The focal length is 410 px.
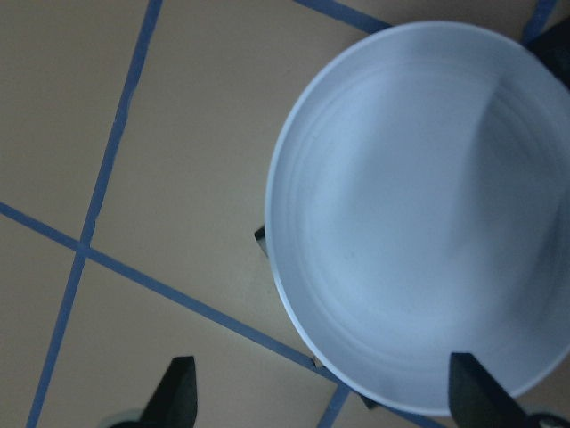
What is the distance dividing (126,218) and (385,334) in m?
0.21

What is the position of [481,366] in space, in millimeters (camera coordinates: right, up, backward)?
(62, -48, -133)

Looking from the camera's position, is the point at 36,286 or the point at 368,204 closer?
the point at 368,204

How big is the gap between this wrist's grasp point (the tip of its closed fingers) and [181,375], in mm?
56

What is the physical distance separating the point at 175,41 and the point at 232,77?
48mm

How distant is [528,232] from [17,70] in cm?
38.3

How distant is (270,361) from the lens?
322 millimetres

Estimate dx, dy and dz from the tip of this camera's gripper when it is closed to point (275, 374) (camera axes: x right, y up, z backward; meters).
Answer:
(-0.022, -0.067, -0.164)

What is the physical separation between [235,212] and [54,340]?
20.4 cm

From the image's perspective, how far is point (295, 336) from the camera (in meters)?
0.31

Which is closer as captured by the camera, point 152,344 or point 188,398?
point 188,398

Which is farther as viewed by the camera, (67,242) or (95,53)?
(67,242)

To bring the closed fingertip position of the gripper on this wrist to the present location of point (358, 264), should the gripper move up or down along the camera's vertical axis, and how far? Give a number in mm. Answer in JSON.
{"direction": "up", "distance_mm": 24}

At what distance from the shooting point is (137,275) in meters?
0.33

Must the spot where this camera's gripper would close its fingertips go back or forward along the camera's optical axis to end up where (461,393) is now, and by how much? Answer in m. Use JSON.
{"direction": "back", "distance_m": 0.026}

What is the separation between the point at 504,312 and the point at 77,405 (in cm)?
35.8

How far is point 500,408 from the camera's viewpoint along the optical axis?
0.363ft

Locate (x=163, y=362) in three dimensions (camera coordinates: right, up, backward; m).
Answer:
(-0.102, -0.121, -0.341)

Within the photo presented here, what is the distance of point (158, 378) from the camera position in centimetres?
34.5

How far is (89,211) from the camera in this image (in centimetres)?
32.6

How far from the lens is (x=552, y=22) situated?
0.24m

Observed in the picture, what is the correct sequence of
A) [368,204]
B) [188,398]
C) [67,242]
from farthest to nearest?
[67,242]
[368,204]
[188,398]

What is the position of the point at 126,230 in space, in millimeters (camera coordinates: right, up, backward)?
(-126, -12, -323)

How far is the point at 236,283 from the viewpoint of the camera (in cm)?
31.4

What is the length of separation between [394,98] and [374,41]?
45mm

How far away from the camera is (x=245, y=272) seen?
311mm

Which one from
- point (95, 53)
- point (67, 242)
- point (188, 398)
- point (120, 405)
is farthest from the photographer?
point (120, 405)
